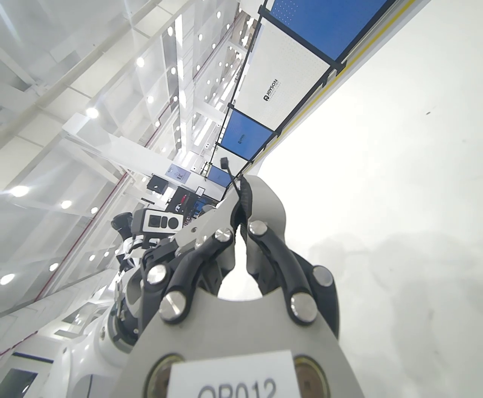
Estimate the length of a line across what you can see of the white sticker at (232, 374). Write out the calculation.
True size ≈ 3.5 cm
Endpoints: (170, 374), (295, 374)
Size in pixels = 295 − 170 = 125 px
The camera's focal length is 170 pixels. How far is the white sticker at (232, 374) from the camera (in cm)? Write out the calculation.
Depth = focal length × true size ÷ size in pixels = 170 × 3.5 ÷ 125 = 4.8 cm
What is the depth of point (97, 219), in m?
4.86
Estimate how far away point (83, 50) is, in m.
3.52
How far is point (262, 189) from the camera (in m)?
0.11
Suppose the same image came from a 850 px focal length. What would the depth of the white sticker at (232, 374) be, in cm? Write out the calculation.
Depth = focal length × true size ÷ size in pixels = 850 × 3.5 ÷ 125 = 23.8 cm
